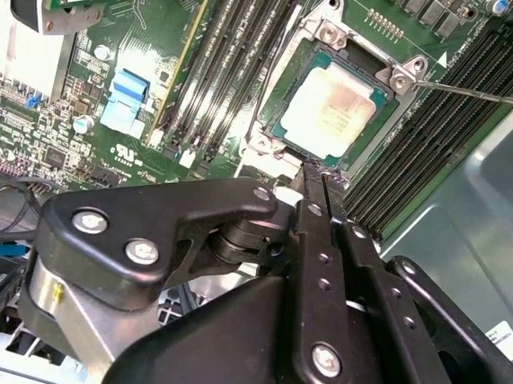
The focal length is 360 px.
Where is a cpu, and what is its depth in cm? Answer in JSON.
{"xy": [328, 111], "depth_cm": 19.8}
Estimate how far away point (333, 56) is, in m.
0.18
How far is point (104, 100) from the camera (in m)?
0.20
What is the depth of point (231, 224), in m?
0.11
